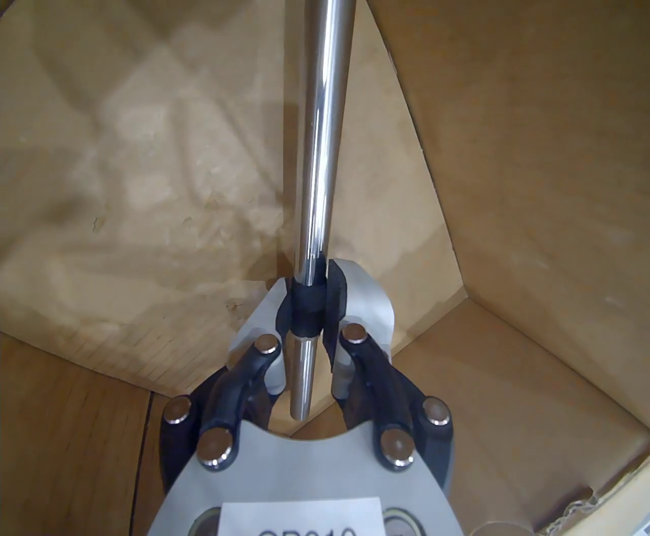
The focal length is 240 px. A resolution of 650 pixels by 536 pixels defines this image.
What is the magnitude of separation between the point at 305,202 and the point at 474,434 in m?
0.203

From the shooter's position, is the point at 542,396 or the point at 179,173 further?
the point at 542,396

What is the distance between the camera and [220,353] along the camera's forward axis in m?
0.164

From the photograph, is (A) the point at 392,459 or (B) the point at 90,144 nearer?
(A) the point at 392,459

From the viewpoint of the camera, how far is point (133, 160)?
99 mm

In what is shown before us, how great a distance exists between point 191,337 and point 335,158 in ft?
0.447

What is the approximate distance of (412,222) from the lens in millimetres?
169

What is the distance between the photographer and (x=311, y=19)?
0.072 m

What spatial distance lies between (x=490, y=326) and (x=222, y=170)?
23.8 centimetres

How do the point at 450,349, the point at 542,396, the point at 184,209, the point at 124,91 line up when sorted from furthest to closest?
1. the point at 450,349
2. the point at 542,396
3. the point at 184,209
4. the point at 124,91

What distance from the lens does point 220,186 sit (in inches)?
4.55

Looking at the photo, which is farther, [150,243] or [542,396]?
[542,396]

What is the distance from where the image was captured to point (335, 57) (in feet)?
0.245

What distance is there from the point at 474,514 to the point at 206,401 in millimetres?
193

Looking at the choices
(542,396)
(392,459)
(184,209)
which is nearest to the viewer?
(392,459)

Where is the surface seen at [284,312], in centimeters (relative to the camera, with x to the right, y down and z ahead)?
(-1.7, 2.5, 10.4)

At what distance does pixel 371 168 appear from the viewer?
0.140 m

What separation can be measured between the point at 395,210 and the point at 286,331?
102 mm

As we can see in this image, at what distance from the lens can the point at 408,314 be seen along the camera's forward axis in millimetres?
214

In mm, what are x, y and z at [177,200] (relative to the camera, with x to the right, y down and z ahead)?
(-68, -25, 112)

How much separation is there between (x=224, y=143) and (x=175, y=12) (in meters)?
0.047

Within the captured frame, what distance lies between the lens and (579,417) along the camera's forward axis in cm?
14.4

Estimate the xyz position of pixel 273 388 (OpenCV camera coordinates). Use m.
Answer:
(-0.017, 0.046, 0.083)
